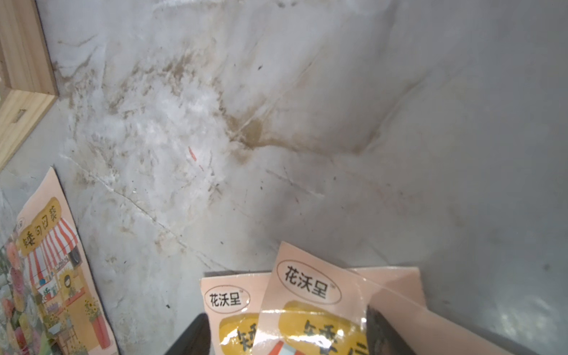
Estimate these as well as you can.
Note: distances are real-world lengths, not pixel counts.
Input: Please give distance of pixel (15, 227) from pixel (253, 6).
Output: 35.7 centimetres
Input: I want to know how far pixel (253, 6) is from the camera.
Output: 11.4 centimetres
Input: Is pixel (443, 177) more distant from the camera than 3 centimetres?
Output: yep
Input: Please verify whether the lens is less than 30 centimetres from pixel (91, 149).
Output: yep
Input: Pixel (392, 47): less than 6 centimetres from camera?
Output: nope
Input: What depth does the camera see pixel (294, 18) at?
Output: 10.5 centimetres
